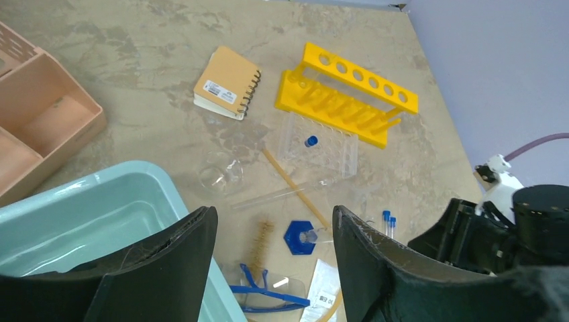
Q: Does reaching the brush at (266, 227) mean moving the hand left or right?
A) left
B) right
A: A)
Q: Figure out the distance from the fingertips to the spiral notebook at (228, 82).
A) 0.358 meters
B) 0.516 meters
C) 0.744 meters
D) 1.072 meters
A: A)
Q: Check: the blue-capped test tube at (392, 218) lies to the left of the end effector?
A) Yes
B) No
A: B)
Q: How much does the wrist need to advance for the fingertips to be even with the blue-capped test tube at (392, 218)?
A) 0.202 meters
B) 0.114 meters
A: A)
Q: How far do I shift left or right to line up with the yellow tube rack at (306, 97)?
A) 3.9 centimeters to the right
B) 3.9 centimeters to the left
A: A)
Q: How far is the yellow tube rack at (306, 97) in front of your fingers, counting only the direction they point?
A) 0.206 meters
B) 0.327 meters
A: B)
